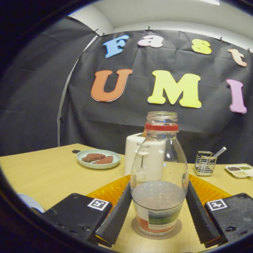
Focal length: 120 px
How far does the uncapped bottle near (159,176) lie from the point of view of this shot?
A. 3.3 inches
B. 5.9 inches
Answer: A.
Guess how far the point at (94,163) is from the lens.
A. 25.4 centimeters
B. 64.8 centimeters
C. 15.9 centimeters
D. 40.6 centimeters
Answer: D.
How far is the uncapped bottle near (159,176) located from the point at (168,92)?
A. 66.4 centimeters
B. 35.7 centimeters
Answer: A.
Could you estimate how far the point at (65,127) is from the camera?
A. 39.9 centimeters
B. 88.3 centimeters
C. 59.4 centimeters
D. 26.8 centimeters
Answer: B.
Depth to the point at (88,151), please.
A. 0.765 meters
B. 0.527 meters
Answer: B.
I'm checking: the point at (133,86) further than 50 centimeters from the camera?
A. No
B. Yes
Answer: B.
